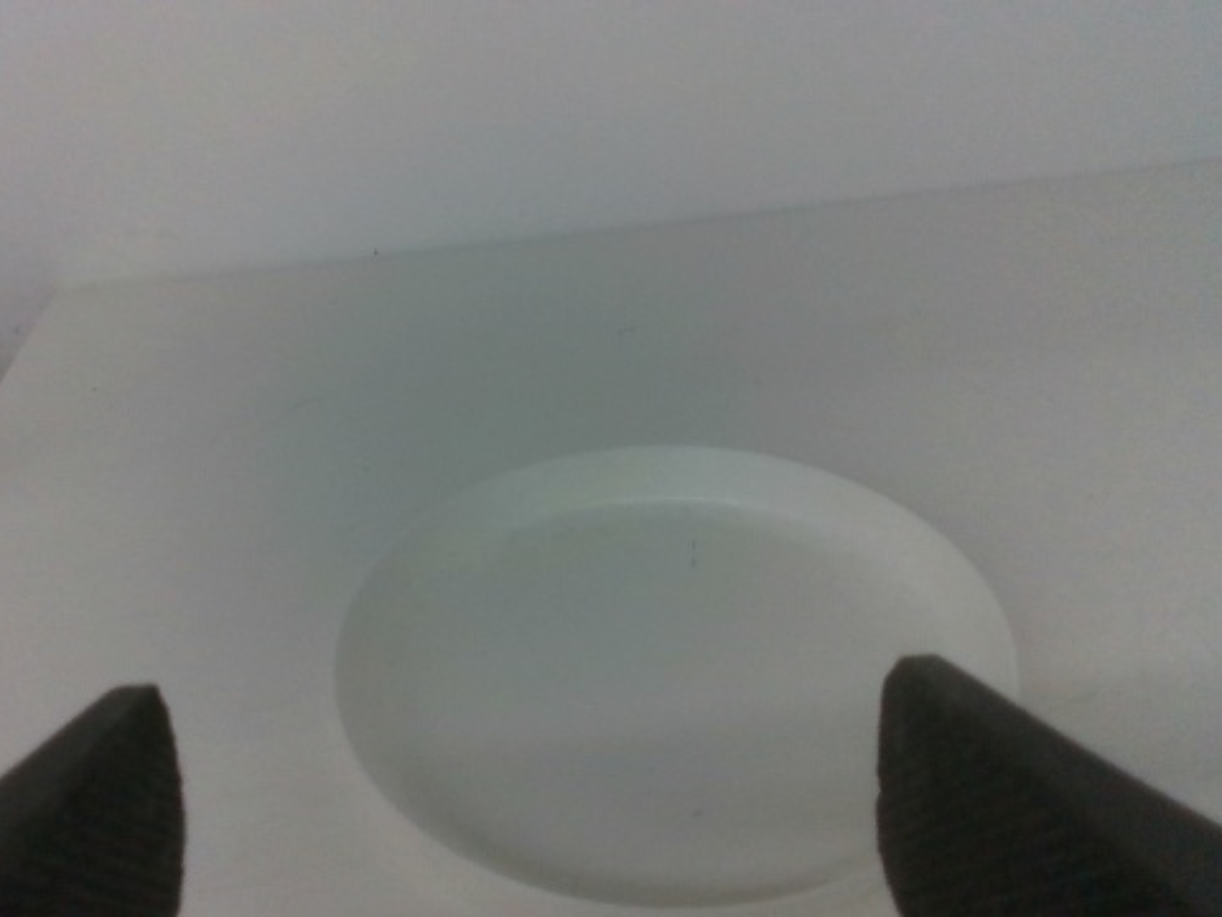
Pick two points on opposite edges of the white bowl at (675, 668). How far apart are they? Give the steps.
Physical size ≈ 18.6 cm
Edge pixels: (337, 677), (1017, 677)
Size in pixels = 1017 − 337 = 680 px
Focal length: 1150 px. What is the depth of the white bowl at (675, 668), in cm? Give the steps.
Distance from the camera = focal length × physical size / size in pixels = 1150 × 18.6 / 680 = 31.5 cm
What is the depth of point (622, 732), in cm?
32.0
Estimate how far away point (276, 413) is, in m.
0.504
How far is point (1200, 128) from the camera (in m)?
0.597
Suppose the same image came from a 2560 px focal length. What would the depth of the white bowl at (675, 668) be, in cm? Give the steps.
Distance from the camera = focal length × physical size / size in pixels = 2560 × 18.6 / 680 = 70.0 cm
